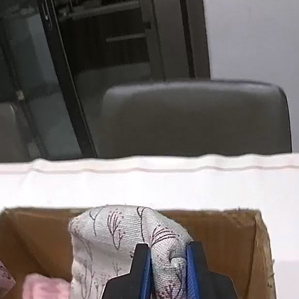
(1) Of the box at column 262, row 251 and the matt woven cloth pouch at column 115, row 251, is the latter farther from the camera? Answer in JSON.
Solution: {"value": false}
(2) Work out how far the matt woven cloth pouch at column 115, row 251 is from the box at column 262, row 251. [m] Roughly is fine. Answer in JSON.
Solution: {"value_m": 0.11}
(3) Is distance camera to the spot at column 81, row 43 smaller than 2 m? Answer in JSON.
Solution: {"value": false}
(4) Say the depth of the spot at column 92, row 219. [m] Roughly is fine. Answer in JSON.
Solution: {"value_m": 0.13}
